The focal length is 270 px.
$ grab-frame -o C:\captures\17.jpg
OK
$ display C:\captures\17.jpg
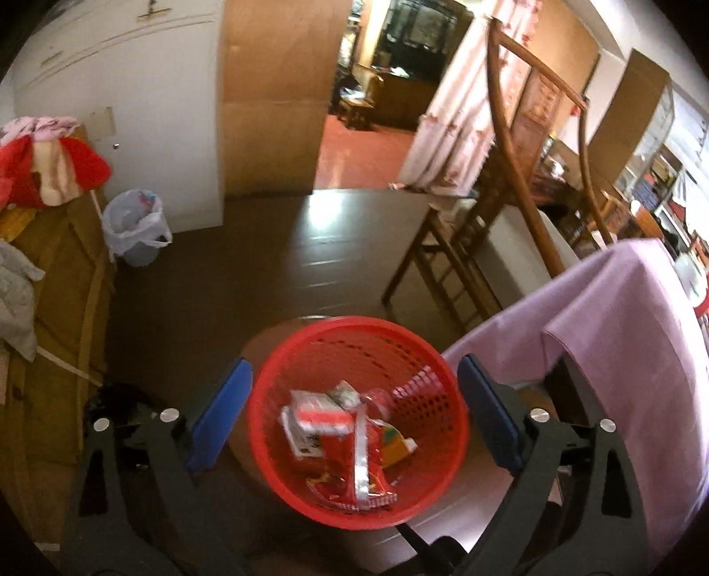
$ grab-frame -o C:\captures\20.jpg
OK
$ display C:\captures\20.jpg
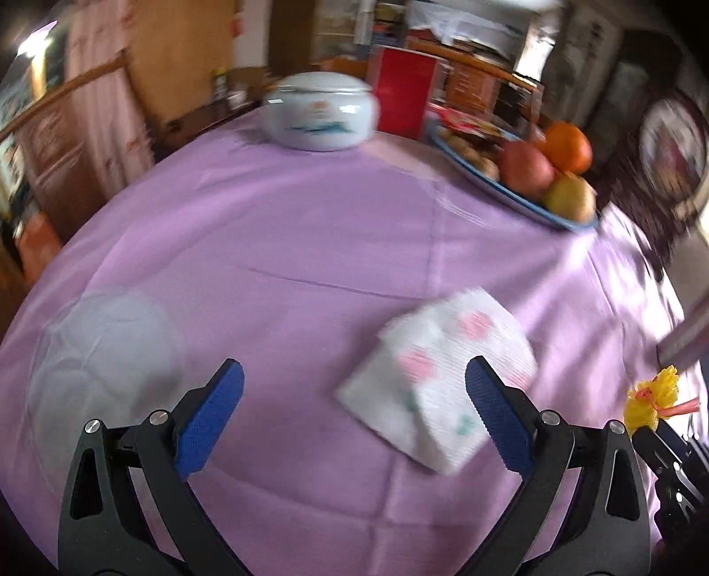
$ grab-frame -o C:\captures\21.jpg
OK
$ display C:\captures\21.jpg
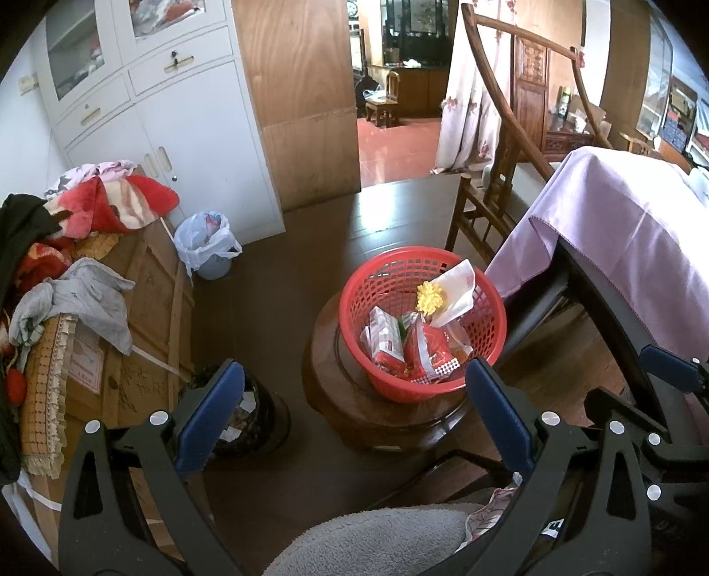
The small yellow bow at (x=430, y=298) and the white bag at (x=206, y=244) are 0.94 m apart.
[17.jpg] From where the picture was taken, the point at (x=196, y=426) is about 0.06 m away.
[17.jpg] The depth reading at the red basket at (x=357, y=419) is 0.26 m.
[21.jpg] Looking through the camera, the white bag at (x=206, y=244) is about 0.97 m away.
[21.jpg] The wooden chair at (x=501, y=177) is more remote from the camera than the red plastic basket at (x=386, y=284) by 0.18 m.
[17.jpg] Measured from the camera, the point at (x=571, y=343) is 0.16 m away.
